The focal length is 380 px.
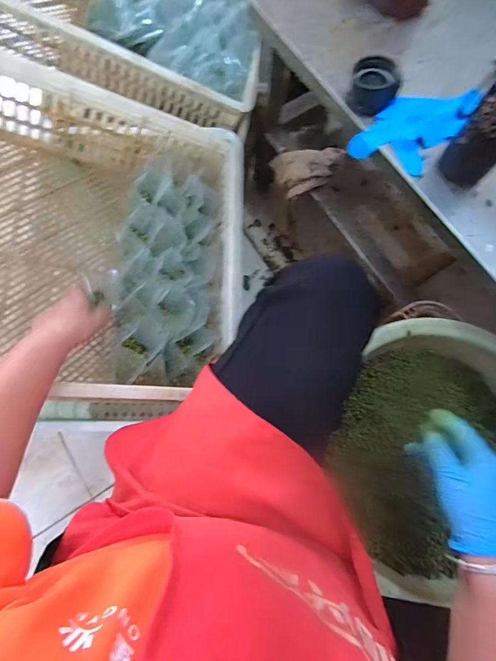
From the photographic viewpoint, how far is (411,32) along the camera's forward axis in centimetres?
54.6

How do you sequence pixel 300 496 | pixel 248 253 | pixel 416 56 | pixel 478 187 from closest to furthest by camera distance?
pixel 300 496 < pixel 478 187 < pixel 416 56 < pixel 248 253

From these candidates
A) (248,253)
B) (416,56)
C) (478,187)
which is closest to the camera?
(478,187)

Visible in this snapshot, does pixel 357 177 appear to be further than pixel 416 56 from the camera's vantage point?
Yes

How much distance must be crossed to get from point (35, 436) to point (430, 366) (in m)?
0.787

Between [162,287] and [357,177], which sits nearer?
[162,287]

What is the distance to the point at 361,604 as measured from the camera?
336 millimetres

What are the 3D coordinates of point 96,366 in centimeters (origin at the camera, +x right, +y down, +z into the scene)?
(-24.3, 5.7, 60.5)

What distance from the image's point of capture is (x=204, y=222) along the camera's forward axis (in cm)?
62.7

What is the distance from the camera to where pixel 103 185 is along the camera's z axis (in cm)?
68.6

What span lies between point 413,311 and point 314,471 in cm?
31.7

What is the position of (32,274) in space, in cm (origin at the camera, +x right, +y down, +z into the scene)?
(-34.1, -8.9, 59.7)

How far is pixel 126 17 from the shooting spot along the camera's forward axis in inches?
28.60

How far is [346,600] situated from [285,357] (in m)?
0.234

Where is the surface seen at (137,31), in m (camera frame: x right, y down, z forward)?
(-0.218, -0.590, 0.745)

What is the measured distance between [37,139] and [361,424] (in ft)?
2.239

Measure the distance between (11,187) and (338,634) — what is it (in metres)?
0.710

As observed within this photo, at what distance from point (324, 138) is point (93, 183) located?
1.844 ft

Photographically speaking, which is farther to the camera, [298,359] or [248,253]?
[248,253]

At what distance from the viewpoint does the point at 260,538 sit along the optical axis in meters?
0.348

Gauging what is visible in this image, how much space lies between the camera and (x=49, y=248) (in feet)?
2.032

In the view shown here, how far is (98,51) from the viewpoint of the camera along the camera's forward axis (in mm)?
648

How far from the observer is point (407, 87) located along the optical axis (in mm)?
523
